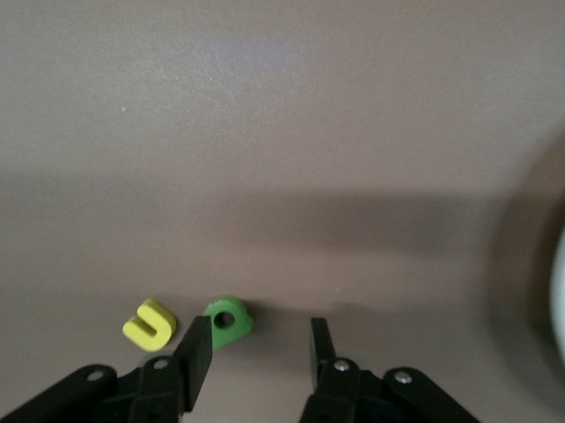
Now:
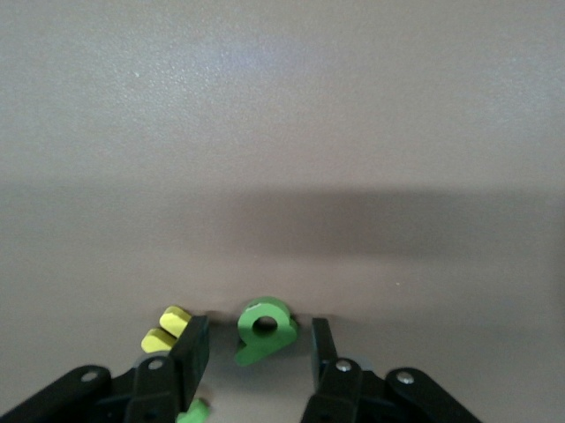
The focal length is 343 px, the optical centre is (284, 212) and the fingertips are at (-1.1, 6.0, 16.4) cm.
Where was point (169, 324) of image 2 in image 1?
[145, 314]
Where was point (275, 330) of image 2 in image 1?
[233, 323]
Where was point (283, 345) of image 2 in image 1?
[238, 337]
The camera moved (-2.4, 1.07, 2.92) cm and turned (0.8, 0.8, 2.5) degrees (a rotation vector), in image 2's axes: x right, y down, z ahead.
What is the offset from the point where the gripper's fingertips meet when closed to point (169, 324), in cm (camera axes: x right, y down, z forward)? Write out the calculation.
Same point in image 1: (145, 314)
Lens distortion: small
Corrected for the turn = (145, 314) rotated by (-0.8, -0.8, -2.5) degrees = (144, 326)
Disparity in x = 144 - 169 = -25 px
Pixels from centre = 144 - 284 = -140 px
Depth = (focal length * move right - pixels from centre * move ahead) / disparity = (343 * (-2.4) - (-140) * 2.92) / (-25) = (-823.2 - (-408.8)) / (-25) = -414.4 / (-25) = 16.6 cm
Right of the camera = (x - centre x) * depth / focal length = (169 - 284) * 16.6 / 343 = -5.6 cm
Down from the camera = (y - centre y) * depth / focal length = (324 - 212) * 16.6 / 343 = 5.4 cm
Offset = (right, down, depth) - fingertips = (-5.6, 5.4, 16.6) - (-1.1, 6.0, 16.4) = (-4.5, -0.6, 0.2) cm
Between the fingers? maybe
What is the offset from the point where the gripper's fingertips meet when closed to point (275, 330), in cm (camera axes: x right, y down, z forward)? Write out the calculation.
Same point in image 1: (233, 323)
Lens distortion: small
Corrected for the turn = (233, 323) rotated by (-0.8, -0.8, -2.5) degrees = (233, 331)
Disparity in x = 233 - 275 = -42 px
Pixels from centre = 233 - 284 = -51 px
Depth = (focal length * move right - pixels from centre * move ahead) / disparity = (343 * (-2.4) - (-51) * 2.92) / (-42) = (-823.2 - (-148.92)) / (-42) = -674.28 / (-42) = 16.1 cm
Right of the camera = (x - centre x) * depth / focal length = (275 - 284) * 16.1 / 343 = -0.4 cm
Down from the camera = (y - centre y) * depth / focal length = (330 - 212) * 16.1 / 343 = 5.5 cm
Offset = (right, down, depth) - fingertips = (-0.4, 5.5, 16.1) - (-1.1, 6.0, 16.4) = (0.7, -0.5, -0.3) cm
Between the fingers? yes
